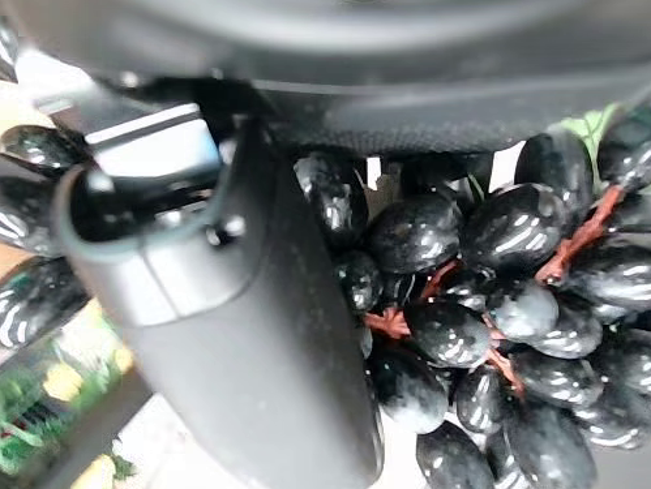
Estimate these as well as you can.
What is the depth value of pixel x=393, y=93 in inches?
around 2.1 in
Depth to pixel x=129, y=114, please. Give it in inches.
around 2.2 in
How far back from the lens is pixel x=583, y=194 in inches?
around 3.6 in
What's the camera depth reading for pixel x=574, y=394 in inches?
around 3.6 in
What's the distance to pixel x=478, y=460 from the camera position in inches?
around 4.1 in
